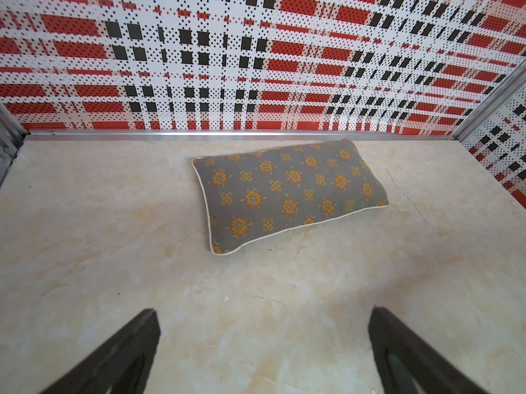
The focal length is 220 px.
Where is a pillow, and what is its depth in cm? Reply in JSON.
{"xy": [288, 190], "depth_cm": 37.7}
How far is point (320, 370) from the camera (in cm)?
29.0
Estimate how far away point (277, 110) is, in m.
0.560
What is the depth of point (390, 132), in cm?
70.8
